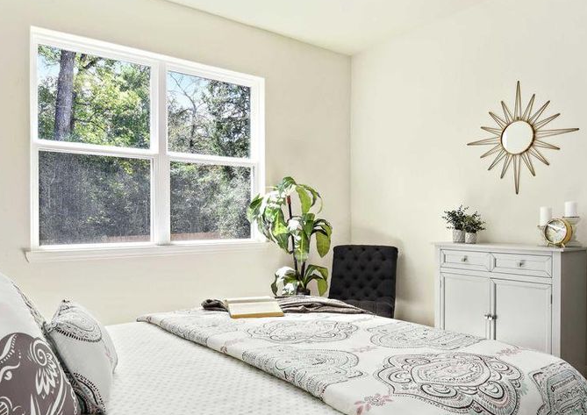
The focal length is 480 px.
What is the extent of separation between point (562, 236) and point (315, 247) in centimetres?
217

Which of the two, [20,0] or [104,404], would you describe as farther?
[20,0]

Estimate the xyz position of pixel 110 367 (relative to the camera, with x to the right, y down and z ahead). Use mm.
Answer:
(-533, 467, 1386)

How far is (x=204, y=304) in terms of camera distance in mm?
2459

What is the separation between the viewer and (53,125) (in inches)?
128

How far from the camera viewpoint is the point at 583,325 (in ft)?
10.2

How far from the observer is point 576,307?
3053mm

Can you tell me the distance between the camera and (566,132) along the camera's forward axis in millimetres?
3288

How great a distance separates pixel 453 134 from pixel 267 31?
1.83 meters

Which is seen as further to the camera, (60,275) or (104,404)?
(60,275)

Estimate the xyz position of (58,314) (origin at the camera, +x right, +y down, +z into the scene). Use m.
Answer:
(-0.72, 0.33, 1.45)

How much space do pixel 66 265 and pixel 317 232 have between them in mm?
1936

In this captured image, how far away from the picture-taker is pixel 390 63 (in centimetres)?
449

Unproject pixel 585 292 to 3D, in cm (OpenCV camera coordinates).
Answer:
(192, 56, 315)

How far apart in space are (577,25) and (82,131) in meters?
3.43

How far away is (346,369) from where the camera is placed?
4.61 feet

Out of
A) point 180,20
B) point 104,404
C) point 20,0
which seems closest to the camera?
point 104,404

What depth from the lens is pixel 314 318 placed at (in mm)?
2229

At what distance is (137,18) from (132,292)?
78.2 inches

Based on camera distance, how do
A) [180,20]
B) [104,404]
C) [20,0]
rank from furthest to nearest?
[180,20]
[20,0]
[104,404]

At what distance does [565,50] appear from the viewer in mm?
3308

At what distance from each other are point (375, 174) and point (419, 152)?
53cm

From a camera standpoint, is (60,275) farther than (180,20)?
No
